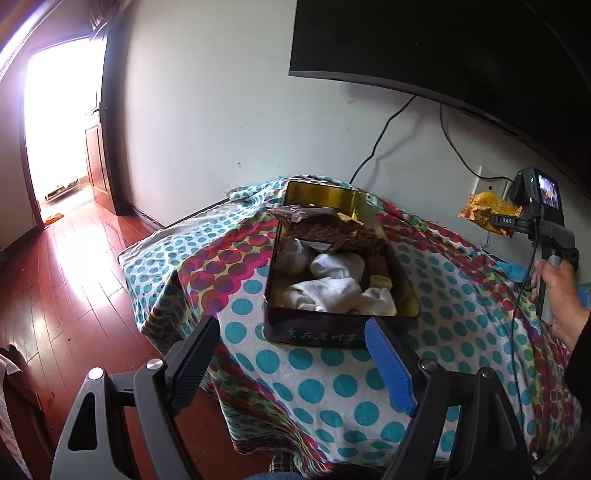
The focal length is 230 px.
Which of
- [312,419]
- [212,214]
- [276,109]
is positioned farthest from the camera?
[212,214]

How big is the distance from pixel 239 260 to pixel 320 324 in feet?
0.56

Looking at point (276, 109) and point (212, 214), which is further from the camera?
point (212, 214)

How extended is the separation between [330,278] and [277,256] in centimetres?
7.2

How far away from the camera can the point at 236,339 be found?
21.8 centimetres

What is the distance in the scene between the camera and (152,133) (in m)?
0.99

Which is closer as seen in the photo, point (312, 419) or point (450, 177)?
point (312, 419)

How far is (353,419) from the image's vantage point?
160 mm

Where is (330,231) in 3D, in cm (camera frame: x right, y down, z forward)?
(4.0, -2.3, 23.1)

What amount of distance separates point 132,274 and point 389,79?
2.418ft

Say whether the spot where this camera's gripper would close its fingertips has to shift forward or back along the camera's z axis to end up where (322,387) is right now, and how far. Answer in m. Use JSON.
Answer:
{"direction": "forward", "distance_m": 0.051}

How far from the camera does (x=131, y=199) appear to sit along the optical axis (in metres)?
1.54

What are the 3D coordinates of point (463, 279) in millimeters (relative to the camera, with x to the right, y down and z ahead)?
(313, 46, 328)

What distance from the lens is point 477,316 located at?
0.26 metres

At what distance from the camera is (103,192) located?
1.59m

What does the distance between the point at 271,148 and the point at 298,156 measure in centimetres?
10.1

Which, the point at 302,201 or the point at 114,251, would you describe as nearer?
the point at 302,201

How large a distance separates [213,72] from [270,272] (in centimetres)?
86.7

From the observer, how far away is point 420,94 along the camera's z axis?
329mm

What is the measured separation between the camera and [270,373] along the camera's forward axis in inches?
7.73

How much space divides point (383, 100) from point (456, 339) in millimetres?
541

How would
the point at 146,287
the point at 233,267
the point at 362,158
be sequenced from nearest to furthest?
the point at 233,267
the point at 146,287
the point at 362,158

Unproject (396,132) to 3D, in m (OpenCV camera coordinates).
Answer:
(0.263, -0.304, 0.466)

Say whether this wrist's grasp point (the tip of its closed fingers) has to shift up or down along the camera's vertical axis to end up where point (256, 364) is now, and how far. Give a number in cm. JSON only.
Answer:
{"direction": "down", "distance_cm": 7.5}

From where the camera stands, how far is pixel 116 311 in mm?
840

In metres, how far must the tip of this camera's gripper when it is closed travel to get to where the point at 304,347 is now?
0.11

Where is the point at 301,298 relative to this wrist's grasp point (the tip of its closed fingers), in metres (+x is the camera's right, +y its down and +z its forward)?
(0.009, 0.006, 0.074)
